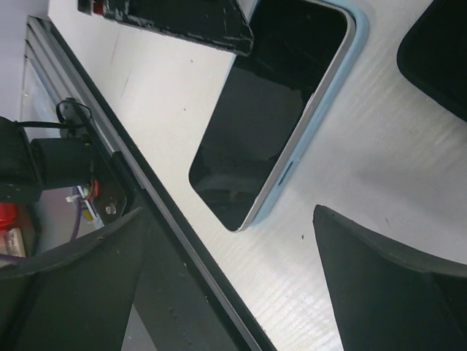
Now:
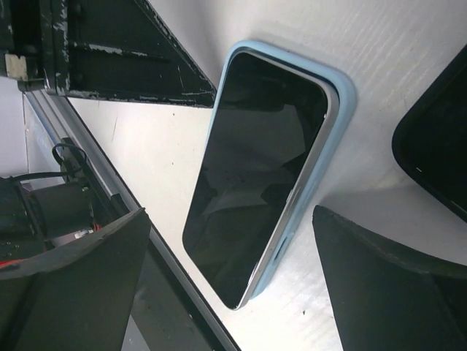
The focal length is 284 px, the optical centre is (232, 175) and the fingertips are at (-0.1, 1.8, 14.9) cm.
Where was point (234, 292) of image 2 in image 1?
[237, 215]
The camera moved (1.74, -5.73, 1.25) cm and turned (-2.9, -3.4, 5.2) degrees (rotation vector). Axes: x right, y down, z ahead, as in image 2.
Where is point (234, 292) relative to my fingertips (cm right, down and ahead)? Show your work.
In image 1: (237, 215)
Lens distortion: small
With the camera's turn undone = (237, 215) rotated by (2.9, 3.4, -5.2) degrees = (257, 199)
Disparity in y = 199 - 292 = -93 px
Pixels from centre = 199 - 175 = 24 px
Depth = (focal length × move down - pixels from centre × move ahead) / disparity = (284 × (-5.73) - 24 × 1.25) / (-93) = (-1627.32 - 30) / (-93) = -1657.32 / (-93) = 17.8 cm
Right of the camera = (x - centre x) × depth / focal length = (234 - 232) × 17.8 / 284 = 0.1 cm
Down from the camera = (y - centre y) × depth / focal length = (292 - 175) × 17.8 / 284 = 7.3 cm
Offset = (right, down, depth) - fingertips = (0.1, 7.3, 17.8) - (-0.1, 1.8, 14.9) = (0.2, 5.5, 2.9) cm
Between the fingers? no
